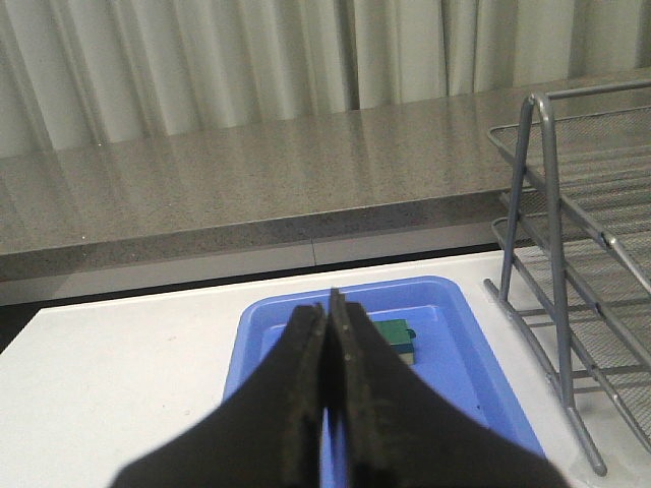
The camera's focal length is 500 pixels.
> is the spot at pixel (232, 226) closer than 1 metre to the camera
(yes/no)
Yes.
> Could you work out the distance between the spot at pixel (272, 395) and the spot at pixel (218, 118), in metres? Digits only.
1.265
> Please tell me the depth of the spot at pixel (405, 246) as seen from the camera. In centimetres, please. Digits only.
72.9
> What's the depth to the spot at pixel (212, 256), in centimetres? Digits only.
72.5
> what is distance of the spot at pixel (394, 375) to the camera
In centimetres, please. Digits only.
8.4
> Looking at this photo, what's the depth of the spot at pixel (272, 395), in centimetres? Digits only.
7.8
